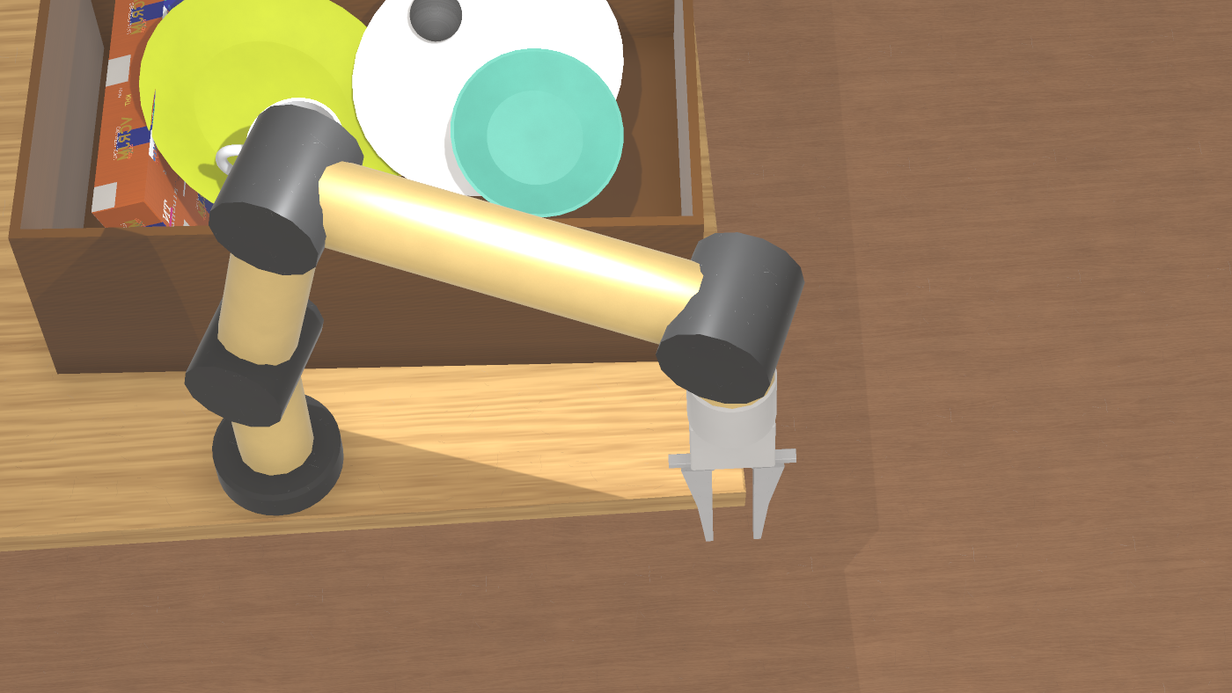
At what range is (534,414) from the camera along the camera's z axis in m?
2.301

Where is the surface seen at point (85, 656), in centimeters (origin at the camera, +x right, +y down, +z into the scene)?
(-68.1, 39.9, 319.4)

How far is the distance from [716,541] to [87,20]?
3.947 feet

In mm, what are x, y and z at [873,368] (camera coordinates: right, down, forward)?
(355, 30, 3426)

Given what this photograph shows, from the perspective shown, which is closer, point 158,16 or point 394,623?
point 158,16

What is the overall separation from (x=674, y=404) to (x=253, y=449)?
39.2cm

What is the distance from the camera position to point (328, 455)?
7.341 ft

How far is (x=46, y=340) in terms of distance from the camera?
2278 mm

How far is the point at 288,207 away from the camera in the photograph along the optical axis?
1.834 metres

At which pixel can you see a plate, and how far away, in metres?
(537, 132), 2.260 metres

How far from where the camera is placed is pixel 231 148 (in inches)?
85.30

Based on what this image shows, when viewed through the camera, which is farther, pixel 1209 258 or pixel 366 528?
pixel 1209 258

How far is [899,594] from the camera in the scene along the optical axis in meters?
3.237

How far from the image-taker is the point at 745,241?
73.14 inches

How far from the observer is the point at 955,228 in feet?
11.658

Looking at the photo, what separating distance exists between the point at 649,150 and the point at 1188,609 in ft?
3.840

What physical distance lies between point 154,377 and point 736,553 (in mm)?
1142

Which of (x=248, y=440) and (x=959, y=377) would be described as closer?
(x=248, y=440)
